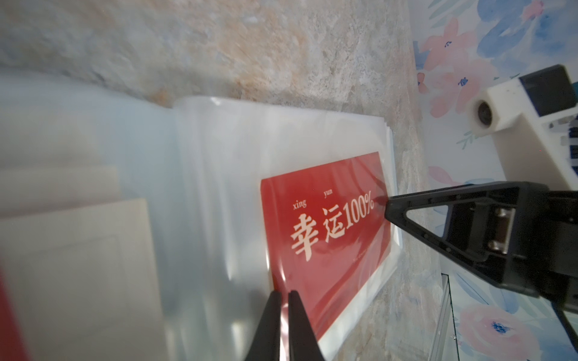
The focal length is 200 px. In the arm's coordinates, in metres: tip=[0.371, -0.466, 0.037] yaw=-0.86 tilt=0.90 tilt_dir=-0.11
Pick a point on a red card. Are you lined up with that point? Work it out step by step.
Red card: pixel (324, 203)
Spot straight below the gripper: (280, 295)
Error right in the picture ≈ 0.037 m
Error up in the picture ≈ 0.042 m
Picture right, in the arm's axes = (cos(yaw), sin(yaw)) = (cos(-0.86), sin(-0.86)) = (0.652, -0.758)
Picture up, in the arm's axes = (-sin(yaw), cos(yaw)) = (0.758, 0.652)
Move = error right × picture right + error up × picture up = 0.037 × (0.652, -0.758) + 0.042 × (0.758, 0.652) = (0.056, -0.001) m
Goal = tip + move = (0.371, -0.466) + (0.056, -0.001) = (0.427, -0.467) m
Length of the move = √(0.056² + (-0.001)²) = 0.056 m
Lined up (within 0.02 m)? 0.056 ≥ 0.02, so no
